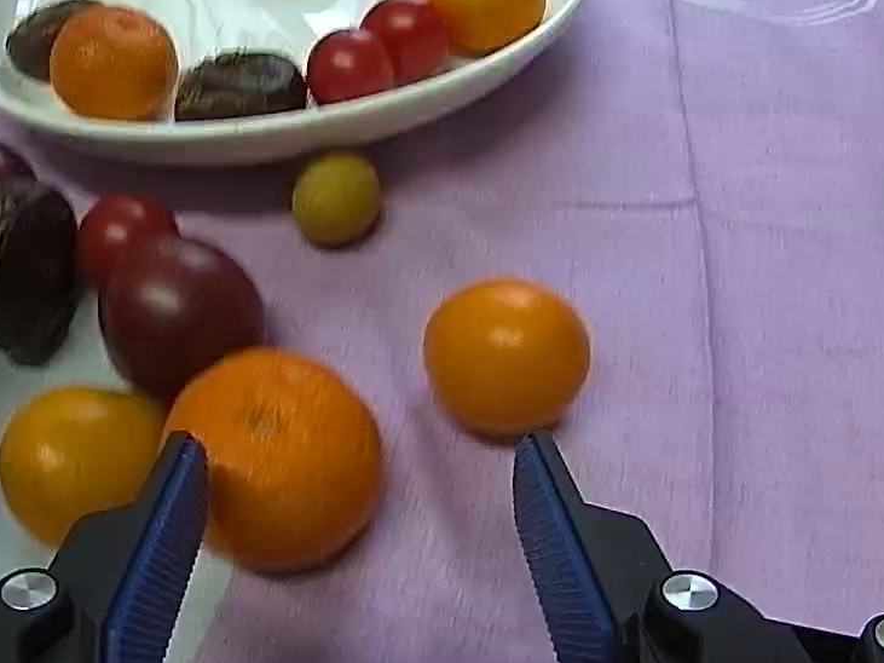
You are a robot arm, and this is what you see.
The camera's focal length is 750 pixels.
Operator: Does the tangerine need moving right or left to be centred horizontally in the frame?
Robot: right
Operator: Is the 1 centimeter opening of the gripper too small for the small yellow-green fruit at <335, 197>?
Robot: yep
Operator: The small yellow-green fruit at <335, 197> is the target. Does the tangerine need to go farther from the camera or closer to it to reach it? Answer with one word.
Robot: farther
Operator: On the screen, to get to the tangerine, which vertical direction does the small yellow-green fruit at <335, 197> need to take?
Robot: down
